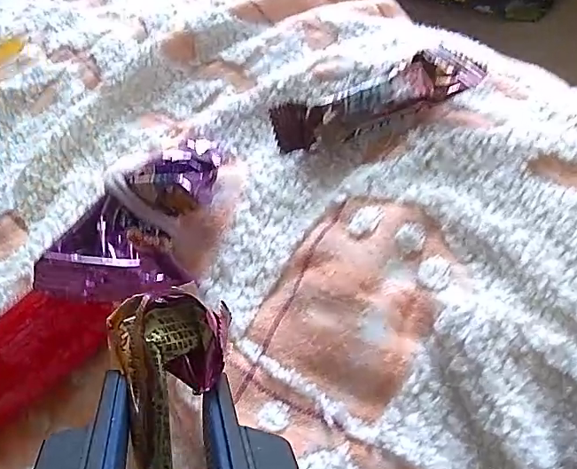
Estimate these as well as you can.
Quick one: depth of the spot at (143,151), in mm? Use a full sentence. Seen from the camera, the spot at (143,151) lies at a depth of 221 millimeters.
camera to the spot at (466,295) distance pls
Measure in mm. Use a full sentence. The spot at (466,295) appears at a camera distance of 156 millimeters.
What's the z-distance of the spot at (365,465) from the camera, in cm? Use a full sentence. Looking through the camera, the spot at (365,465) is about 13.7 centimeters away.
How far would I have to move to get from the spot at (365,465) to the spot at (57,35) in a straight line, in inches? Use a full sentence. The straight-line distance between the spot at (365,465) and the spot at (57,35) is 11.3 inches.
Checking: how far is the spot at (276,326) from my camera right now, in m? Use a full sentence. In this image, the depth of the spot at (276,326) is roughly 0.163 meters.
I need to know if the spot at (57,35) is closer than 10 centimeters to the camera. No.
